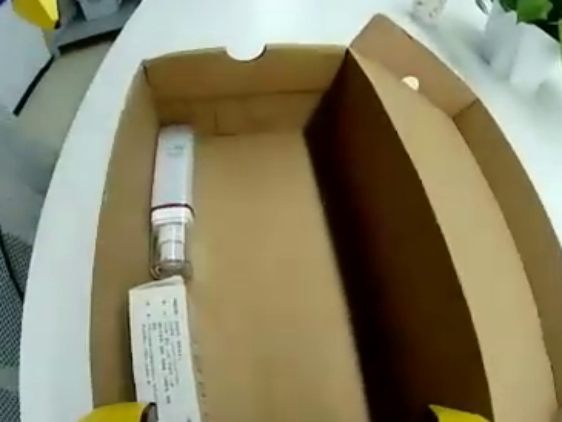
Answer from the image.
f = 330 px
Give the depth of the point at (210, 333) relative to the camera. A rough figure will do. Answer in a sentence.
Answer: The point at (210, 333) lies at roughly 0.18 m from the camera.
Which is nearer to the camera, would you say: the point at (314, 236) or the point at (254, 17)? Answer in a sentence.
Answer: Measured from the camera, the closer of the point at (314, 236) and the point at (254, 17) is the point at (314, 236).
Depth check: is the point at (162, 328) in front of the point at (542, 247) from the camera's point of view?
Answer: Yes.
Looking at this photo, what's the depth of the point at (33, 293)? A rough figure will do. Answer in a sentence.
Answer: The estimated depth of the point at (33, 293) from the camera is 0.19 m.
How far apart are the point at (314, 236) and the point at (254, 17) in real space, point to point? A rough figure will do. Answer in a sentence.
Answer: The real-world distance between the point at (314, 236) and the point at (254, 17) is approximately 0.38 m.
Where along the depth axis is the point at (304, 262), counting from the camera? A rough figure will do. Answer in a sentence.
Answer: The point at (304, 262) sits 0.22 m from the camera.
